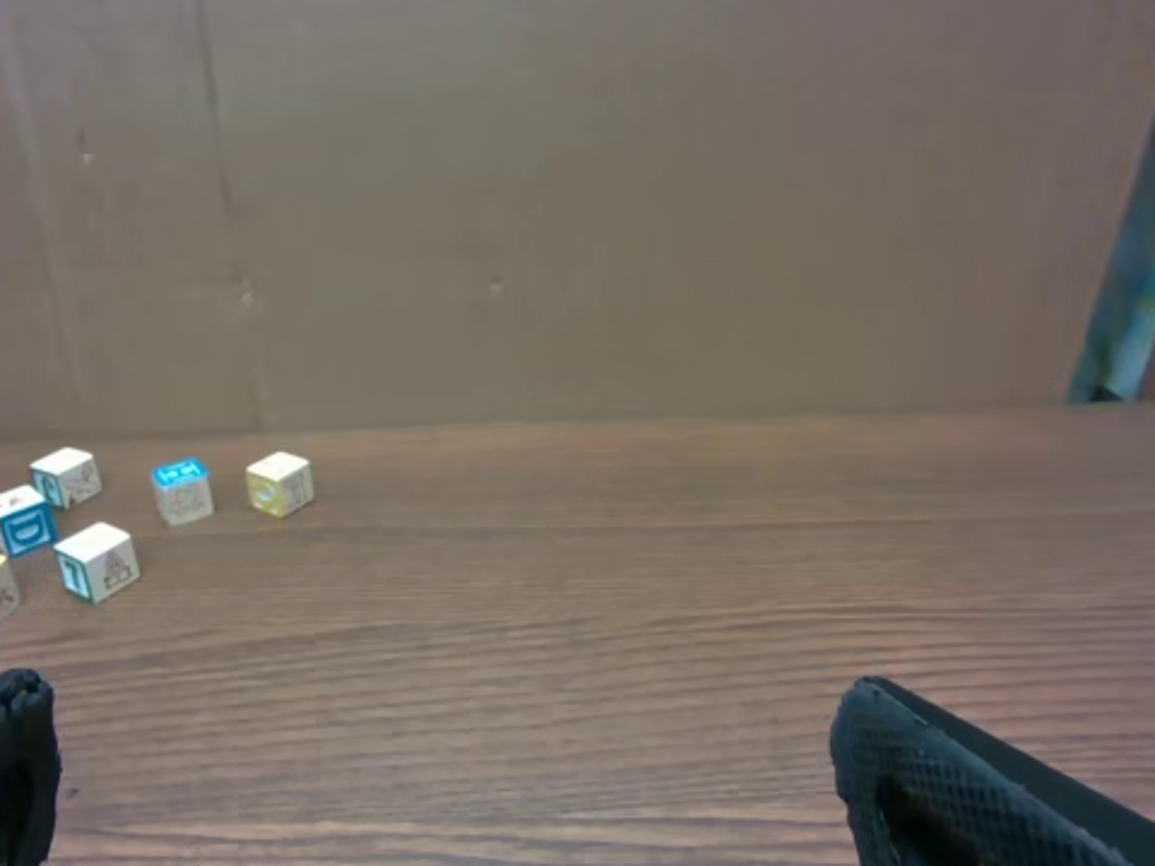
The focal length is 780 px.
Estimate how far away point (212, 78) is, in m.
0.526
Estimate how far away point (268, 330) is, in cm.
60.6
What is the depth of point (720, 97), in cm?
53.5
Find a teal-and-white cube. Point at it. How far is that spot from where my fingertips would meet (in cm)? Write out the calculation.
Where the fingertips would meet: at (460, 716), depth: about 9.5 cm
Teal-and-white cube: at (18, 513), depth: about 47.9 cm
Ahead = object depth - fingertip depth = 47.9 - 9.5 = 38.4 cm
Right of the fingertips: about -27.4 cm
Down from the fingertips: about 1.7 cm
Distance = sqrt(ahead^2 + right^2 + down^2) = sqrt(38.4^2 + (-27.4)^2 + 1.7^2) = 47.2 cm
